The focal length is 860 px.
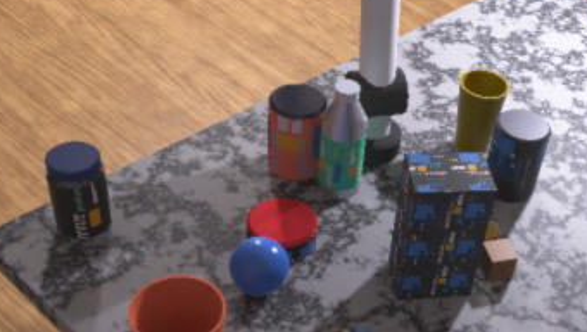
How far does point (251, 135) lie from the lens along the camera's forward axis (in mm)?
1234

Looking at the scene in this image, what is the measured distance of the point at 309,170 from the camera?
1153mm

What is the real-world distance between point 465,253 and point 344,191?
0.722 ft

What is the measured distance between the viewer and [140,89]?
2.53 metres

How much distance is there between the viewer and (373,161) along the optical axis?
118.6 cm

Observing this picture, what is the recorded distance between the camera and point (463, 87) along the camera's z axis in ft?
3.80

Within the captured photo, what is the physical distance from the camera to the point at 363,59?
1123 millimetres

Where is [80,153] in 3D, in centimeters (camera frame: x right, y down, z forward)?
(-23.3, -1.3, 103.0)

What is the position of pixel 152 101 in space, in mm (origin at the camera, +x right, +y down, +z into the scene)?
(-373, -174, 2488)

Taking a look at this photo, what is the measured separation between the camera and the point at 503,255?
102.3cm

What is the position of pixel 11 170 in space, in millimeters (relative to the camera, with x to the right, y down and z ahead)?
(-666, 15, 2253)

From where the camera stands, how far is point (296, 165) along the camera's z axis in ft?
3.74

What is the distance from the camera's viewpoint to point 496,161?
3.664 ft
